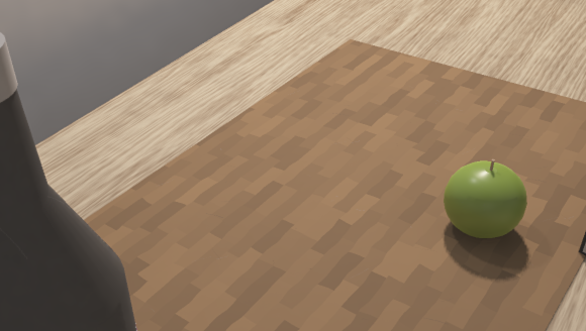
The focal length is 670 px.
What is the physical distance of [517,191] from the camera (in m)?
0.564

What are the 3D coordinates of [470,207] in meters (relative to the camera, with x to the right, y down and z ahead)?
(0.146, 0.035, 0.562)

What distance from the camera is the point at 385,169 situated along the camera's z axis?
68.3cm

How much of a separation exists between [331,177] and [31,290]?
0.444 m

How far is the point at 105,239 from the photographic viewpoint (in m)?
0.593

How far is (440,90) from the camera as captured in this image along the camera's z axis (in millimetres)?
817

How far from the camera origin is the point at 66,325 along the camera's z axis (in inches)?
10.18

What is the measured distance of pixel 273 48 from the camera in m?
0.918

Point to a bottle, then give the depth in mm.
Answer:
[27,262], 248 mm

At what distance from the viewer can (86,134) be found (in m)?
0.740

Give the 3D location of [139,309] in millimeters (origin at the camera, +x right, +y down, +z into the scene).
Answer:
(-122, 115, 524)

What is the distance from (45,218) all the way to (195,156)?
450 mm

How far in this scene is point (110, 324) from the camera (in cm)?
27.6
